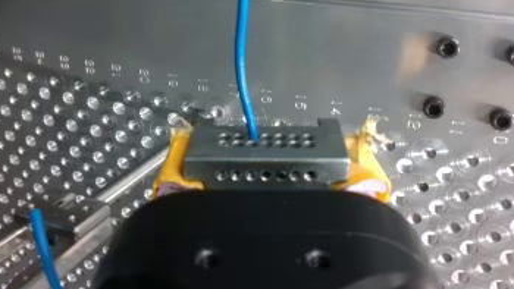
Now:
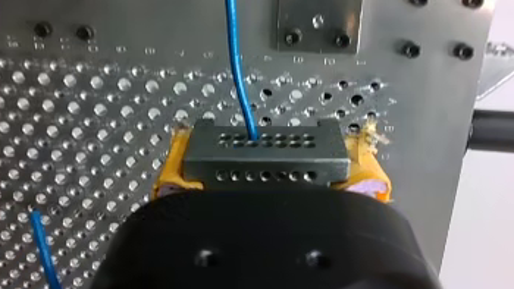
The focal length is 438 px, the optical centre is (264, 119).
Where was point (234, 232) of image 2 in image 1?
on the gripper
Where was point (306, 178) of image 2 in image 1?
moved
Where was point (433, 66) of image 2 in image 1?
out of view
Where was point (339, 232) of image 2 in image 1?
on the gripper
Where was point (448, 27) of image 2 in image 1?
out of view
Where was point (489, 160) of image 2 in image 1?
out of view
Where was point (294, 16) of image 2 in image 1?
out of view
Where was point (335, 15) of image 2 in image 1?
out of view
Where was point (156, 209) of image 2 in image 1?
on the gripper
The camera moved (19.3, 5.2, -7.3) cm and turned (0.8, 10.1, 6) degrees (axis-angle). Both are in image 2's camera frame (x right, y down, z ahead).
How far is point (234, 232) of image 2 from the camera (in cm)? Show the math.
Match in image 1: it moves with the camera, so can't triangulate
Depth by eye ≈ 7.8 cm
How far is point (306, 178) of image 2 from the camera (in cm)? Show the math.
Match in image 1: it moved, so can't triangulate
Depth by eye ≈ 11.4 cm
